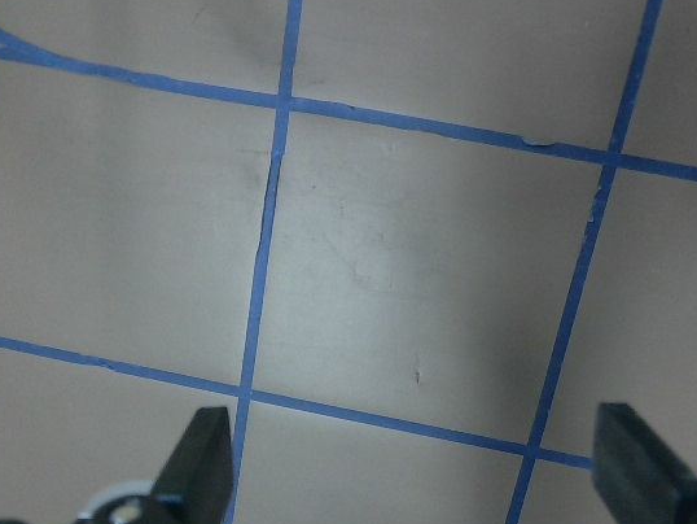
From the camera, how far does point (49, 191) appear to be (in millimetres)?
483

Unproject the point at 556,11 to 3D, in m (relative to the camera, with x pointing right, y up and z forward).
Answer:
(0.140, 0.169, 0.406)

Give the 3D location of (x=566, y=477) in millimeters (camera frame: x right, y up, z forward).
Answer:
(177, -175, 483)

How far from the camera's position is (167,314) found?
1.619ft

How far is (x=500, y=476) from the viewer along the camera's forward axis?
0.490m

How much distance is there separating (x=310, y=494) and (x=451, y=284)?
0.220 metres

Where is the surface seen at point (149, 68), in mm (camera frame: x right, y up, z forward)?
(-146, 142, 451)

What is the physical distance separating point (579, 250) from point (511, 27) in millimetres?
165

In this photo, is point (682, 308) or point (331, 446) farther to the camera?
point (331, 446)

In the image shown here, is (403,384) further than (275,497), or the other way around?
(275,497)

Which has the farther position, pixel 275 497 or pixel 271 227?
pixel 275 497

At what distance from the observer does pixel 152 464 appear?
0.528 m

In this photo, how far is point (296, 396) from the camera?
0.496 meters

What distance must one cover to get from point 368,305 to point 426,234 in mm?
72

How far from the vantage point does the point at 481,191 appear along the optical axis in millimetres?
440

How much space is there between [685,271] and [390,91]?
0.824 ft

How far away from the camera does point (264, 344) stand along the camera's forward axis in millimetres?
489

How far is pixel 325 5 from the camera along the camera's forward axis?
42.5 cm

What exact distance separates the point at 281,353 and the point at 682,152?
1.087 ft

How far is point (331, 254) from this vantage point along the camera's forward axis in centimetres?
46.5

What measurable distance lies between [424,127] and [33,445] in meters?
0.433
